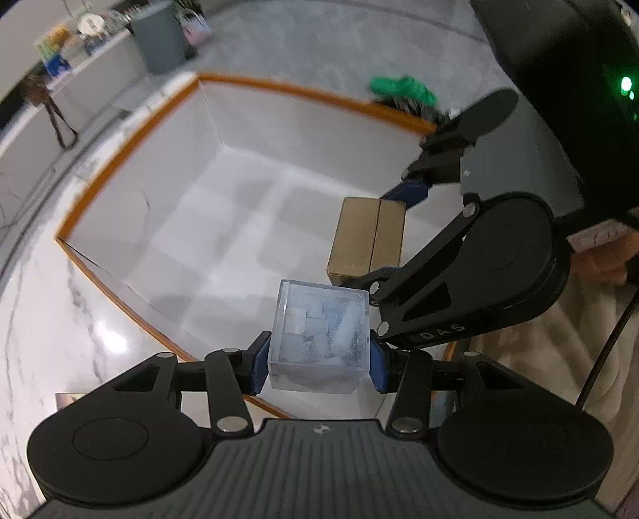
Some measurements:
<question>Along the viewing direction, how far away is the bin at 132,159, in cm? Reply in plain English.</question>
<answer>21.5cm or so.</answer>
<question>How far back from the lens is point 170,229, in cm? Reply in plain English.</question>
<answer>It's 29.3cm away.</answer>
<question>What's the z-distance of point 192,333 from the camera, in cm? Reply in plain English.</question>
<answer>25.0cm from the camera.</answer>
<question>Need the camera-distance difference: point 206,37 minus point 215,137. Use cm. Reply in plain English.</question>
<answer>Around 97.5cm deeper.</answer>
<question>From the camera, how far is point 83,403, in cm? Reply in plain English.</question>
<answer>Approximately 5.5cm.</answer>
